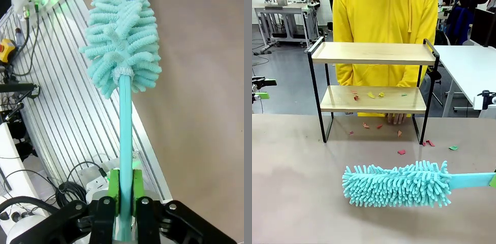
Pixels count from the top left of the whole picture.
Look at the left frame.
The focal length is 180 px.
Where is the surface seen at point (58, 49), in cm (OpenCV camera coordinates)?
(-21.8, -25.1, 57.6)

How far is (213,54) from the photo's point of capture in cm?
29.3

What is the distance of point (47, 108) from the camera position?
63.4 centimetres

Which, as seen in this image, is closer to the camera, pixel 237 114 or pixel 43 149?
pixel 237 114

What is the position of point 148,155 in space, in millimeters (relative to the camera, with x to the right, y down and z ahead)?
(74, 94, 510)

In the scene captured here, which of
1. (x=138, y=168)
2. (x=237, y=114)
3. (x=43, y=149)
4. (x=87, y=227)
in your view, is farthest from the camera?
(x=43, y=149)

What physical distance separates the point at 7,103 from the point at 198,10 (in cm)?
69.4

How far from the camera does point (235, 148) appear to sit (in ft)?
0.997

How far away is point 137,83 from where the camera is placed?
0.168 m

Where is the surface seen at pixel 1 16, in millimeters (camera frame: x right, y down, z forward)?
(-1401, -1262, 1568)

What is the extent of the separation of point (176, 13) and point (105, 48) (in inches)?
9.80

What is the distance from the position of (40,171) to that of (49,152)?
0.108 meters

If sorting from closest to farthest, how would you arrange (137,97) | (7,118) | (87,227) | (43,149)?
(87,227) < (137,97) < (7,118) < (43,149)

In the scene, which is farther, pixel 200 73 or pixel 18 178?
pixel 18 178

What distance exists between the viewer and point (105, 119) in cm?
55.2

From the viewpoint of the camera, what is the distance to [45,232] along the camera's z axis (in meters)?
0.076

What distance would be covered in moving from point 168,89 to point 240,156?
0.195m

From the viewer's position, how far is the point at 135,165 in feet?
1.723

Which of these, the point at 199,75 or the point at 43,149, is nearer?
the point at 199,75

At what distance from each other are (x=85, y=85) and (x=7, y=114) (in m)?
0.333

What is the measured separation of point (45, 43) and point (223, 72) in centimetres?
58.6

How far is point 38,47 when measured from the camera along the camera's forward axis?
60.6 cm

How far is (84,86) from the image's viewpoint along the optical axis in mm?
562
